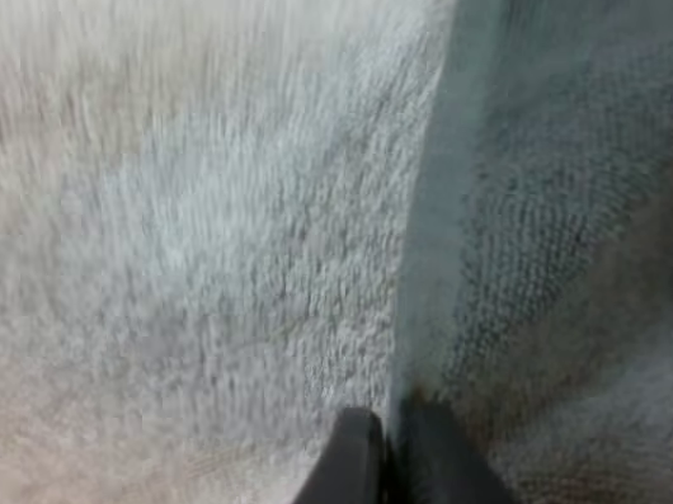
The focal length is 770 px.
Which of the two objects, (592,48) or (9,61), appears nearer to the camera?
(592,48)

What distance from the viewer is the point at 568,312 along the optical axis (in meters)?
0.140

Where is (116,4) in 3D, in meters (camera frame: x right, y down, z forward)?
(-0.060, -0.067, 0.215)

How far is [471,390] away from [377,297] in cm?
8.3

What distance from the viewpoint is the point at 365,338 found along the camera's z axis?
0.718 ft

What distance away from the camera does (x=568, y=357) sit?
0.139 metres

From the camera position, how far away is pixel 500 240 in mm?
142

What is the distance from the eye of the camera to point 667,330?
140mm

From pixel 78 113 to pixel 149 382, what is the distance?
0.075m

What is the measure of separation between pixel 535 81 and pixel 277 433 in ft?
0.391

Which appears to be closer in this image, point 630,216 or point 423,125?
point 630,216

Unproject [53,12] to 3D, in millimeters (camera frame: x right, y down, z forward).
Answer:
(-76, -64, 214)

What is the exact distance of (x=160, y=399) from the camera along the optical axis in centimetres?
21.2

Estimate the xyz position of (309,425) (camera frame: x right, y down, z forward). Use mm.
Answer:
(-8, 49, 215)

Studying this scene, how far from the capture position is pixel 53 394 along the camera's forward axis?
209mm

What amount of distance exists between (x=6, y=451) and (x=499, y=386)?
13.8 centimetres

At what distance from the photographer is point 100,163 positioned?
0.700 ft

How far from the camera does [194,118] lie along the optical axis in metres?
0.216

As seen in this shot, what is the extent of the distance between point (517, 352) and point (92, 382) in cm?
12.3

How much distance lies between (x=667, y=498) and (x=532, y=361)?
34mm

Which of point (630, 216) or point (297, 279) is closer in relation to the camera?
point (630, 216)
